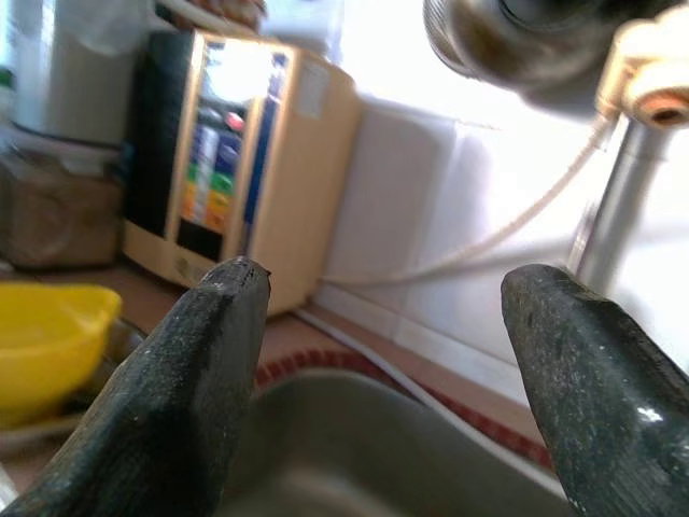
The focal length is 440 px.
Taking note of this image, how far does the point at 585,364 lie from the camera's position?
6.7 cm

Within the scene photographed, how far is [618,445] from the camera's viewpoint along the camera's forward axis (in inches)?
2.35

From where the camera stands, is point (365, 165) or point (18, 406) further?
point (365, 165)

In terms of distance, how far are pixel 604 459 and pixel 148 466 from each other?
0.211 feet

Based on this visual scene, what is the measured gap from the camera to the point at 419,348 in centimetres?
52.0

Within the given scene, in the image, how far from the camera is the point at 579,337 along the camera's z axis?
0.228 feet

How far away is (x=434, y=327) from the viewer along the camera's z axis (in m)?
0.509

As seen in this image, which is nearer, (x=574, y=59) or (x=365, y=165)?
(x=574, y=59)

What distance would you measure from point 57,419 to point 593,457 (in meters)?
0.294

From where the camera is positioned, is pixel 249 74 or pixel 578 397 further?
pixel 249 74

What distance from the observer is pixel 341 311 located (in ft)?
1.869

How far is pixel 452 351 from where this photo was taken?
499 millimetres

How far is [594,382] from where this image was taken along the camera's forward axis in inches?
2.55

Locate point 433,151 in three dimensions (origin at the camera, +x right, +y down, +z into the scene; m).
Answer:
(0.105, -0.117, 0.507)

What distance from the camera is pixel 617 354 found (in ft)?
0.208

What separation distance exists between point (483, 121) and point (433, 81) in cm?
8.0

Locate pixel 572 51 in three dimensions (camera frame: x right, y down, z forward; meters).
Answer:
(0.195, -0.171, 0.364)

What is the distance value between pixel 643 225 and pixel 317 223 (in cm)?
33.3

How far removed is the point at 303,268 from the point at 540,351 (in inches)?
16.99

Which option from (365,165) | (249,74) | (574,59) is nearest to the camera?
(574,59)

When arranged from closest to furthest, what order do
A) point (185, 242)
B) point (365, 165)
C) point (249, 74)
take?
point (249, 74)
point (185, 242)
point (365, 165)

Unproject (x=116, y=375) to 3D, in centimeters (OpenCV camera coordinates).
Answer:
(-3.3, 1.8, 6.2)

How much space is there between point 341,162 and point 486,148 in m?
0.166
